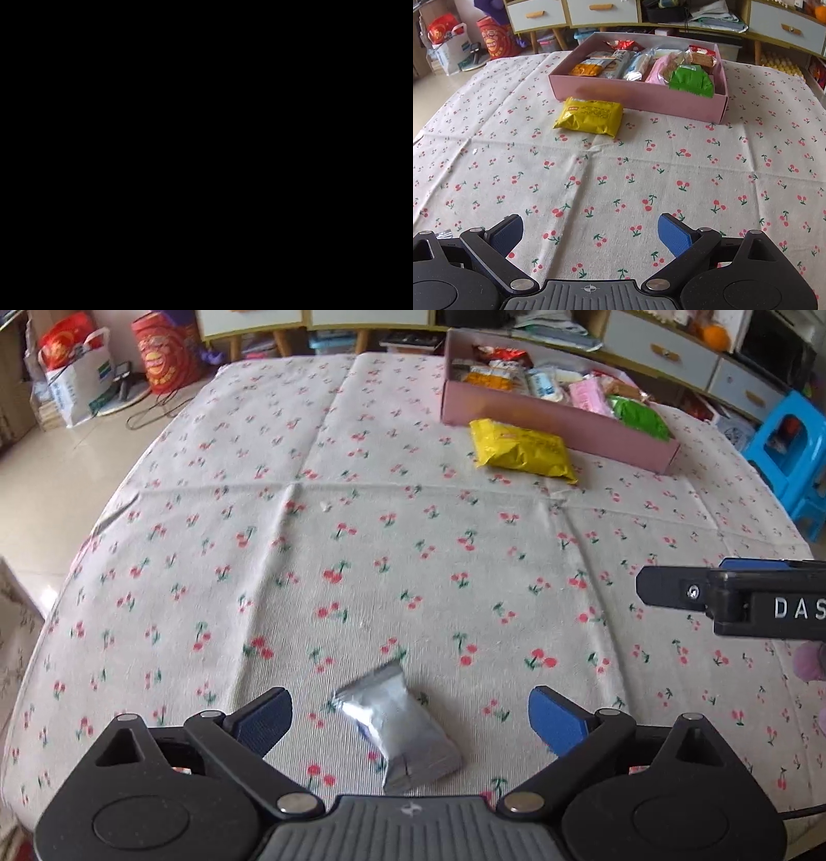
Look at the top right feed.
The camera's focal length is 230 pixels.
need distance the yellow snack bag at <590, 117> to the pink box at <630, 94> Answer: 6.6 centimetres
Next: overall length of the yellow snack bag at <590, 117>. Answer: 7.8 centimetres
